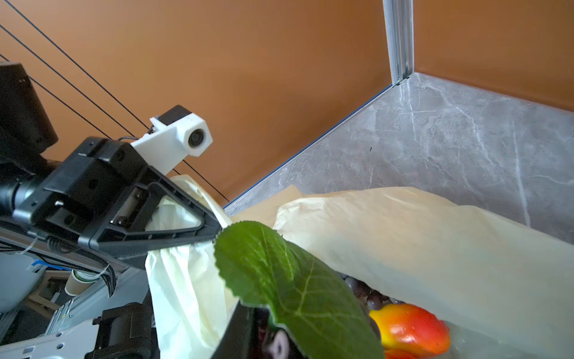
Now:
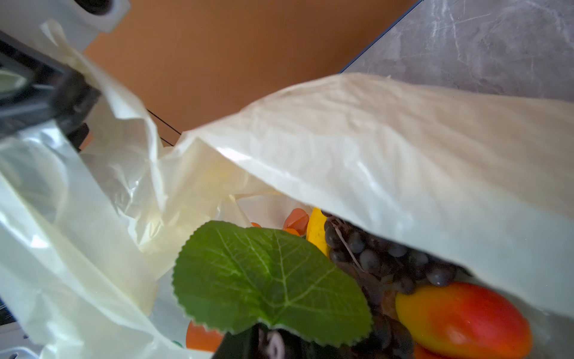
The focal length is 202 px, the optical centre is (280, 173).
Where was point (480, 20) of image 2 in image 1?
[429, 113]
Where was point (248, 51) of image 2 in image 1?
[259, 110]
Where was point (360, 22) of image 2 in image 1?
[347, 96]
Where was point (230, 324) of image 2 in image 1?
moved
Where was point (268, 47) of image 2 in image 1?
[275, 108]
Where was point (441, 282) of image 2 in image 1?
[395, 301]
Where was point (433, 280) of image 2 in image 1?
[391, 299]
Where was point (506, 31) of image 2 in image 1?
[444, 125]
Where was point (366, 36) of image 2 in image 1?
[351, 106]
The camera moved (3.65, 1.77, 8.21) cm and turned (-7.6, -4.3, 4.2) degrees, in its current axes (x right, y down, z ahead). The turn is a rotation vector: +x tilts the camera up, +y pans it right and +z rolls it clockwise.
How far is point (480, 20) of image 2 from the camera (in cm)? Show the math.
In image 1: (429, 113)
Lens distortion: small, but non-square pixels can throw off triangulation
Depth by eye ≈ 30.2 cm
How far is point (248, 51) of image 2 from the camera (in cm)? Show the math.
In image 1: (259, 110)
Lens distortion: small, but non-square pixels can throw off triangulation
Depth by eye ≈ 40.6 cm
